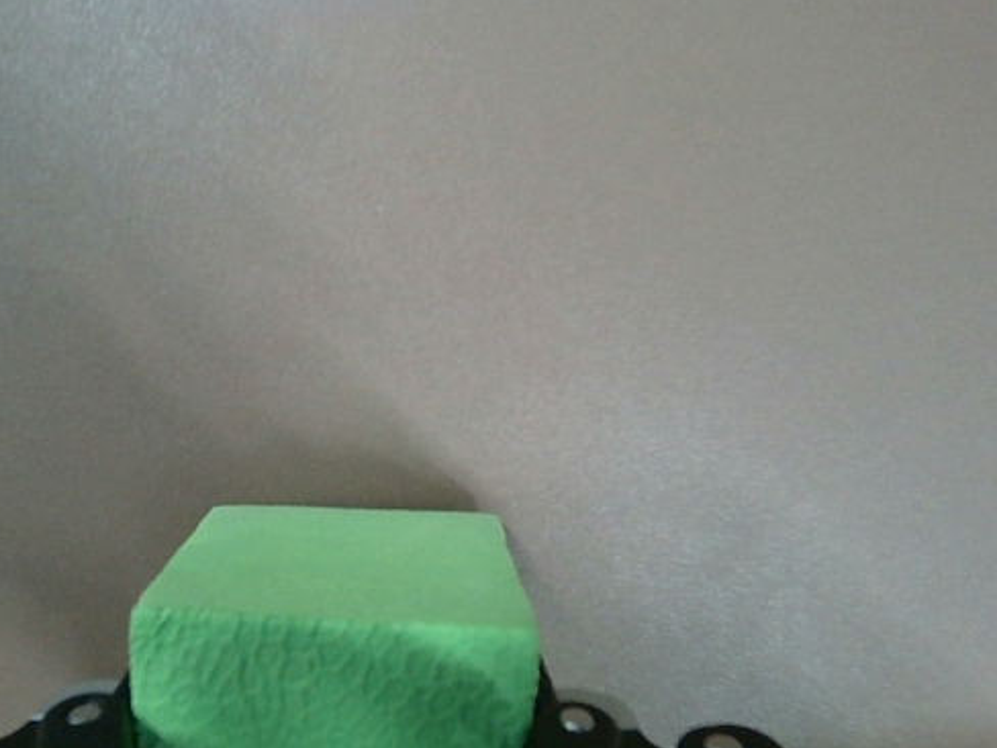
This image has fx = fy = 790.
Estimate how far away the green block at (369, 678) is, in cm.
11.5
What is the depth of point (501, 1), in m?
0.163
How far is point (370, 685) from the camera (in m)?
0.114
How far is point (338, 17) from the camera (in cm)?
16.2
